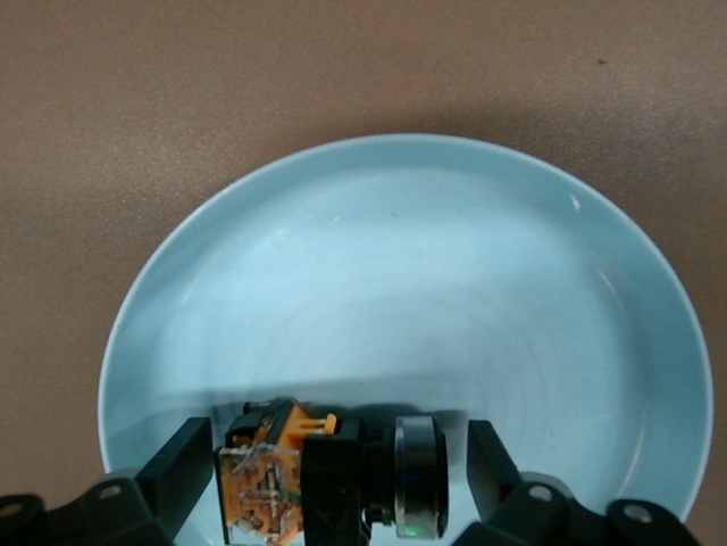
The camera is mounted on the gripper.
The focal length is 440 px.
Operator: Find the depth of the light blue plate located at (397, 262). Use m.
Robot: 0.136 m.
Operator: Depth estimate for the point at (86, 486), please. Use m.
Robot: 0.162 m.
Operator: please estimate depth for the point at (301, 71)
Use m.
Robot: 0.129 m.
Operator: Between the point at (150, 367) and the light blue plate located at (397, 262), what's the distance? Use m.
Robot: 0.085 m.
Operator: Depth of the orange switch located at (329, 484) from the viewer? Use m.
Robot: 0.123 m.
Operator: Give the depth of the point at (504, 80) relative to the camera. Use m.
Robot: 0.129 m.
Operator: I need to know: is the point at (307, 484) nearer the camera than the point at (499, 528) is?
Robot: No.
